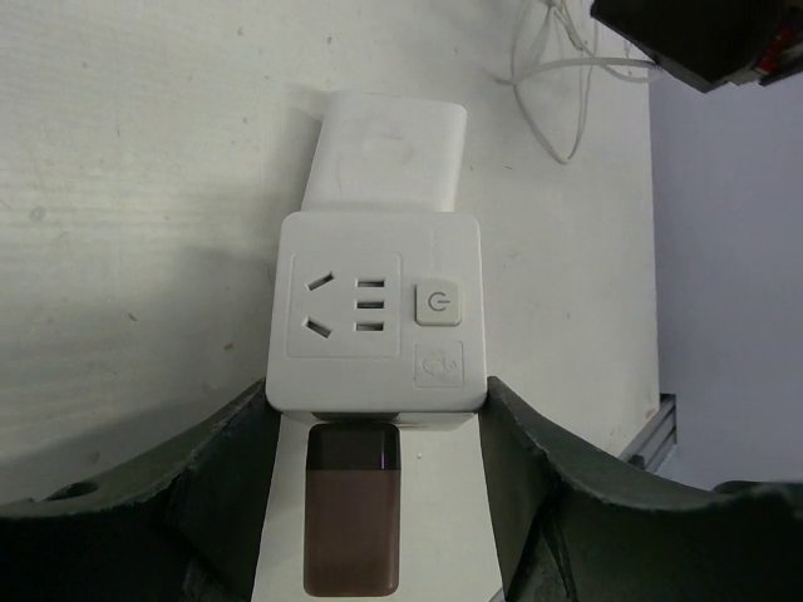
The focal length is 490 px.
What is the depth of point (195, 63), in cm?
15.9
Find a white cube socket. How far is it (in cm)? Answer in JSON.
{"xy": [377, 310], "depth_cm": 13.4}
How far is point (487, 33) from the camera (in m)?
0.307
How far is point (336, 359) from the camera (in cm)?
12.9
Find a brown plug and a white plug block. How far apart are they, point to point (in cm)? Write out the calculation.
Brown plug: pixel (354, 508), depth: about 12.6 cm
White plug block: pixel (387, 153), depth: about 17.3 cm
Difference across the image: about 10.7 cm
Depth difference = 17.3 - 12.6 = 4.7 cm
Distance = sqrt(difference across the image^2 + depth difference^2) = sqrt(10.7^2 + 4.7^2) = 11.7 cm
